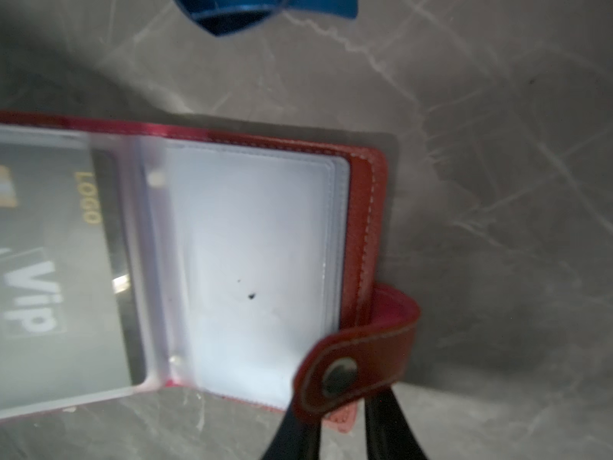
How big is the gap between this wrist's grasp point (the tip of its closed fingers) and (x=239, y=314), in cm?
4.0

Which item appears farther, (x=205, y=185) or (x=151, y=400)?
(x=151, y=400)

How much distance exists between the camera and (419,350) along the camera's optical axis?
0.301 feet

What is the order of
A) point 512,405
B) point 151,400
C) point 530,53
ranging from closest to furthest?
point 530,53, point 512,405, point 151,400

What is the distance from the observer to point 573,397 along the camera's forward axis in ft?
0.26

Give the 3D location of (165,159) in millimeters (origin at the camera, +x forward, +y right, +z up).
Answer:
(88, -45, 21)

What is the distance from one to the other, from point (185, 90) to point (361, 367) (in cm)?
9.9

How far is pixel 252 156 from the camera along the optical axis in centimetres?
8.1

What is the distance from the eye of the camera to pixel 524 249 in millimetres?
72

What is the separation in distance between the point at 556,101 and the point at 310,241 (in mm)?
76

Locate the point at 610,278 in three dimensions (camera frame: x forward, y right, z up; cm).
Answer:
(6.7, 9.0, -1.4)

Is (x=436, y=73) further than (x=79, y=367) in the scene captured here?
No

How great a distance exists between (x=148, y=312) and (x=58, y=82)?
3.33 inches

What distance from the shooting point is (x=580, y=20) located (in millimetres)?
55

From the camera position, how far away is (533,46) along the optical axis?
0.06 m

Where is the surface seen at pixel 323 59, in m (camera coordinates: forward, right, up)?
(0.075, 0.005, 0.046)

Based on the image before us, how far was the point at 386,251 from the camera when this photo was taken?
3.35 inches

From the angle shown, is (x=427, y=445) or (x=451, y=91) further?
(x=427, y=445)

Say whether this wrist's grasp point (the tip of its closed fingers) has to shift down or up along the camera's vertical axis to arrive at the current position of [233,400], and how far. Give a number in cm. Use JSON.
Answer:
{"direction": "down", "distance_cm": 2.4}

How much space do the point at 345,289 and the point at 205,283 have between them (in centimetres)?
5.0

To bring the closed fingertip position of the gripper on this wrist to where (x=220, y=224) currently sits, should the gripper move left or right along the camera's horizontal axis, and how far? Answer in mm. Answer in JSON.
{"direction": "left", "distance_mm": 39}

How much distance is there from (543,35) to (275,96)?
2.87 inches

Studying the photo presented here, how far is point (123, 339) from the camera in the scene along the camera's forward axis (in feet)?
0.33

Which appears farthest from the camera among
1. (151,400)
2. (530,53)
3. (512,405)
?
(151,400)

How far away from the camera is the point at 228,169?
0.08 meters

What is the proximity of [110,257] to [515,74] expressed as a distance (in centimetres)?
13.1

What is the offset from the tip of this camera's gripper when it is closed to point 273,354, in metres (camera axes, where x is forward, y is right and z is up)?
(0.002, -0.022, 0.007)
